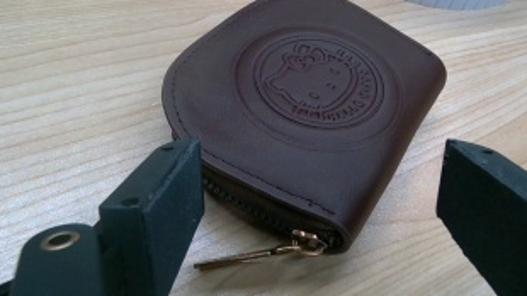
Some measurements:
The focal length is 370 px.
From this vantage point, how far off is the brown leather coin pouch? Estimated at 5 inches.
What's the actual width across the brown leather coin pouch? That'd be about 3 inches.
